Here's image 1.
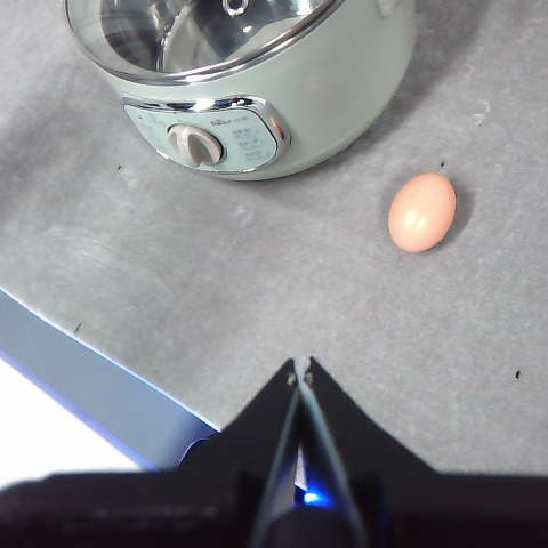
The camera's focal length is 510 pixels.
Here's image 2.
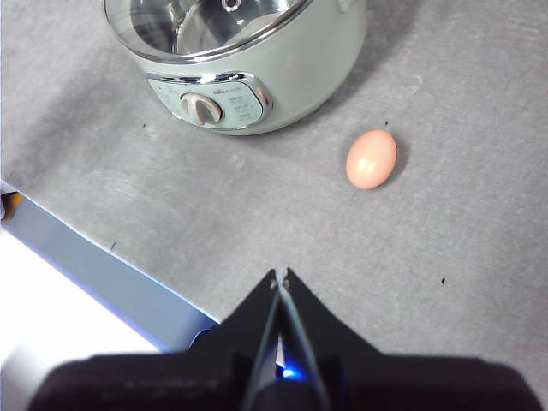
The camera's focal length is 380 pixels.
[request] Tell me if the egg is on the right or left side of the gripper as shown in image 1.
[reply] right
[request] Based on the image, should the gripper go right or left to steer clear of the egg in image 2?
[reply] left
